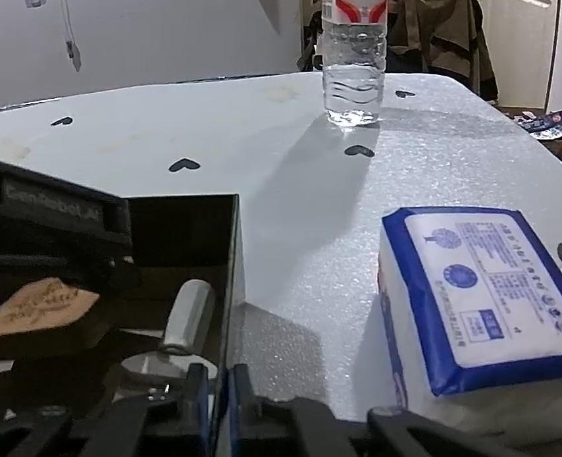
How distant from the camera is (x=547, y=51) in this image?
1.640 m

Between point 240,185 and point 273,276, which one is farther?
point 240,185

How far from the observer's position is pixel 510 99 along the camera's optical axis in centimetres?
196.3

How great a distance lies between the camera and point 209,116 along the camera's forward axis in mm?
514

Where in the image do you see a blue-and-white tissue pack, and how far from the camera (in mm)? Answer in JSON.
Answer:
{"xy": [491, 305], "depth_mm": 186}

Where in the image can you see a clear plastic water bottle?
[353, 22]

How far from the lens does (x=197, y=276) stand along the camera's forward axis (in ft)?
0.834

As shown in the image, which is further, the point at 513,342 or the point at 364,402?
the point at 364,402

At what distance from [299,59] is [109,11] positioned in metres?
0.487

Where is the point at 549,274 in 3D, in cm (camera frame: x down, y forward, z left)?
(2.0, 20.3, -12.5)

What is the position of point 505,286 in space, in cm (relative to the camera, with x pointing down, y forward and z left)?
(2.4, 19.5, -9.7)

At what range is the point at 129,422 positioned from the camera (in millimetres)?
78

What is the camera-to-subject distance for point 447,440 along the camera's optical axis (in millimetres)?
75

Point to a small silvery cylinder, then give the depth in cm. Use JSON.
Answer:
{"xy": [189, 319], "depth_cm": 21.9}

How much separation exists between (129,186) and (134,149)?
75 mm

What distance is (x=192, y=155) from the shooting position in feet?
1.431

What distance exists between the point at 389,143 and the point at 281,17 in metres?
0.817

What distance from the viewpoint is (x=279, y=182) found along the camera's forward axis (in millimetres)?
390

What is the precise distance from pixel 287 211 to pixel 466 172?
16.9cm
